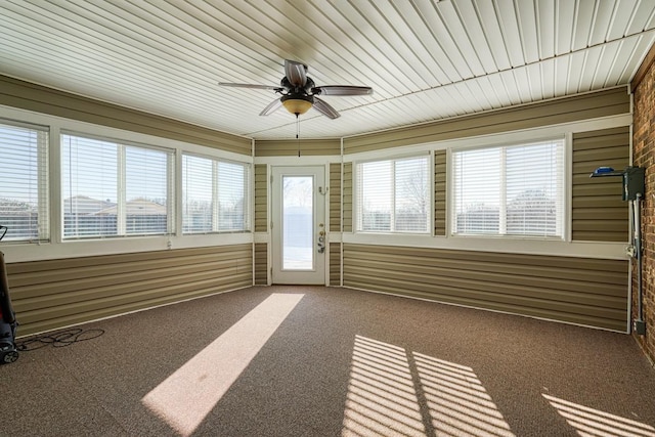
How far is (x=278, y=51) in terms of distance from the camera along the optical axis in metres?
2.77

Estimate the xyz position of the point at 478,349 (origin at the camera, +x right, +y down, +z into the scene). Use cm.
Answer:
(142, 123, 303)

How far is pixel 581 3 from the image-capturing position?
216 cm

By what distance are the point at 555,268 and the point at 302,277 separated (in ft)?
12.1

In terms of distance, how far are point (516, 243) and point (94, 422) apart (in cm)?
442

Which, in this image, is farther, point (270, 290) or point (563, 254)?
point (270, 290)

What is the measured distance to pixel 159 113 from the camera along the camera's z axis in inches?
173

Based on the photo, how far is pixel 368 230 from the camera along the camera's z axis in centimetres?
543

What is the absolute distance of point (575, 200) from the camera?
3.68 meters

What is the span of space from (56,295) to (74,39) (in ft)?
8.69

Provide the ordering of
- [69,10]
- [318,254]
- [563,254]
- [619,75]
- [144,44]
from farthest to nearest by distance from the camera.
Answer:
[318,254] > [563,254] > [619,75] > [144,44] > [69,10]

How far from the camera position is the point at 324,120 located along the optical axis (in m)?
4.66

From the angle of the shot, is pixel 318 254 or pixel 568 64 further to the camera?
pixel 318 254

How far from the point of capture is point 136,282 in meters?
4.24

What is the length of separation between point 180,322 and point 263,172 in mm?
2889

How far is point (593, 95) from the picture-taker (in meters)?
3.59

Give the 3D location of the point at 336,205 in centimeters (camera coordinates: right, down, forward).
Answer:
(15, -23, 566)

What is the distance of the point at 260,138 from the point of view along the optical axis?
18.7 ft

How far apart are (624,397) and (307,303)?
3.33 m

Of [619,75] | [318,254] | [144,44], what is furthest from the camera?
[318,254]

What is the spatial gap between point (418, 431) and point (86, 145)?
4408 millimetres

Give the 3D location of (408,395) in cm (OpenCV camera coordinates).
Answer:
(57, 125, 227)

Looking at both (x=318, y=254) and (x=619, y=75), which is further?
(x=318, y=254)
